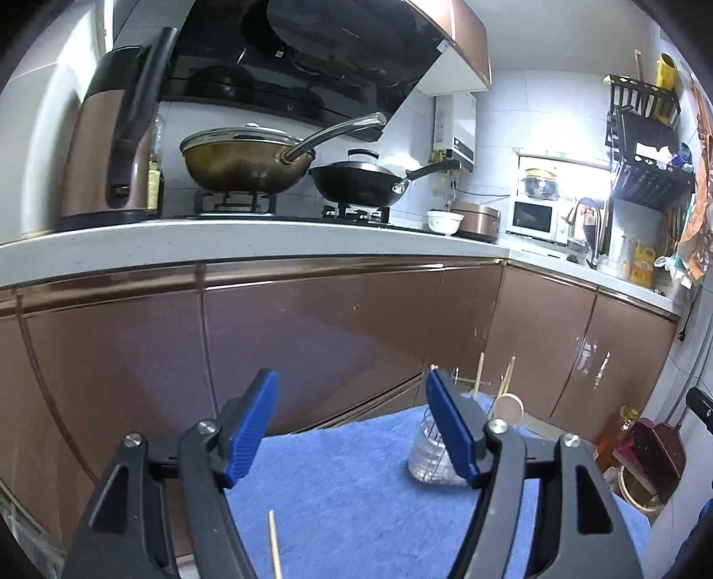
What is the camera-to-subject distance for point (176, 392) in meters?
0.294

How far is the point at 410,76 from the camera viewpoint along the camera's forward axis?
2.521ft

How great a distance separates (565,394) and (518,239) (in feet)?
3.228

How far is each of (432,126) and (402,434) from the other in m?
1.605

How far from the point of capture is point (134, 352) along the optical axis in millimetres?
243

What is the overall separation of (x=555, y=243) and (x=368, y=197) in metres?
1.239

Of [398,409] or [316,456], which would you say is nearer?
[316,456]

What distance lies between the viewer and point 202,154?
1.414 feet

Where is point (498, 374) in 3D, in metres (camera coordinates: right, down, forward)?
(0.695, 0.357, 1.132)

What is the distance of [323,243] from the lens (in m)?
0.391

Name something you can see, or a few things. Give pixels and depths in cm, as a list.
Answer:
- blue towel (357,490): 32.0 cm

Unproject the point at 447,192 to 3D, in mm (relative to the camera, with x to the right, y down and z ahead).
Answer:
(613, -693, 1595)

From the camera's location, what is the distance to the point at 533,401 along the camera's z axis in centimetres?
99.7

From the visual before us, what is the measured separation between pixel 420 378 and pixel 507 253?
2.276ft

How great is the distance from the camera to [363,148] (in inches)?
42.28

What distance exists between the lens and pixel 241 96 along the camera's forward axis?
24.44 inches

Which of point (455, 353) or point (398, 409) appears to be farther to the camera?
point (455, 353)

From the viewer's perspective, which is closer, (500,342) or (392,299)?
(392,299)
